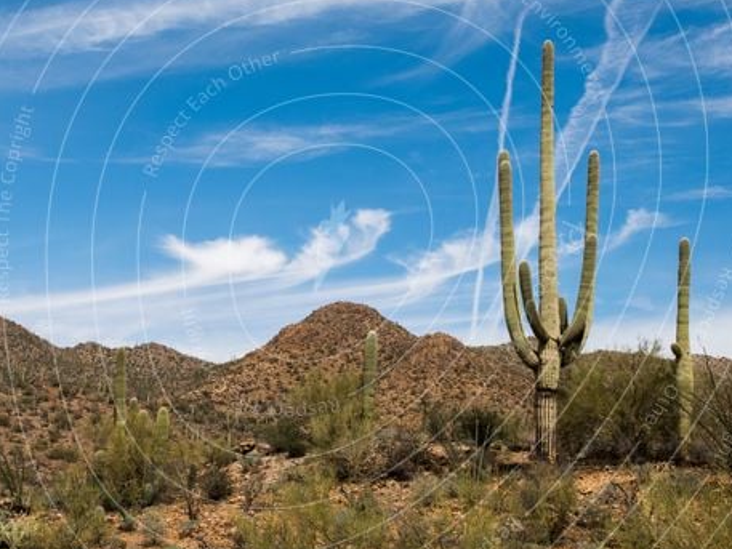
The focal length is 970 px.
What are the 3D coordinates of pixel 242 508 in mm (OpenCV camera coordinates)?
(-2229, 4226, 17407)

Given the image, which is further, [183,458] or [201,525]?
[183,458]

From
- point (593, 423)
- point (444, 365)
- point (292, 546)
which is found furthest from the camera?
point (444, 365)

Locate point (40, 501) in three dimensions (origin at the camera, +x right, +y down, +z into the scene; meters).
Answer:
(-6.47, 4.53, 19.03)

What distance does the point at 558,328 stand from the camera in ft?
60.9

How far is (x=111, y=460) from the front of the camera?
20050 mm

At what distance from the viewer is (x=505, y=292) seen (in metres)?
18.6

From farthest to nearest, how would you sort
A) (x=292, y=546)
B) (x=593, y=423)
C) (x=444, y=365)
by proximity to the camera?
(x=444, y=365)
(x=593, y=423)
(x=292, y=546)

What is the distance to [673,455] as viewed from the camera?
18.7 metres

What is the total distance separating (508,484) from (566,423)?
393cm

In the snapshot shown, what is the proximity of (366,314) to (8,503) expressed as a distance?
31615mm

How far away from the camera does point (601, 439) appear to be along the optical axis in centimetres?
1968

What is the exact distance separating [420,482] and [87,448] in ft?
46.3

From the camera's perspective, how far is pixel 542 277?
733 inches

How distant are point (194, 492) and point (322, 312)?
1282 inches

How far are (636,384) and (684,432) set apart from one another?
1.75m

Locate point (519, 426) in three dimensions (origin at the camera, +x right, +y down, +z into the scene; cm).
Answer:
(344, 341, 2186)

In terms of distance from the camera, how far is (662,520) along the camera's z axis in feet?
38.3

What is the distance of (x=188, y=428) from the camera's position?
25.3 m

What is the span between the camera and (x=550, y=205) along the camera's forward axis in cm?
1859

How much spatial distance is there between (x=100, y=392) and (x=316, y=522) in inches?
1418

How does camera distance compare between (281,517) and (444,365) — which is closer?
(281,517)

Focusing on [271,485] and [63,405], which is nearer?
[271,485]
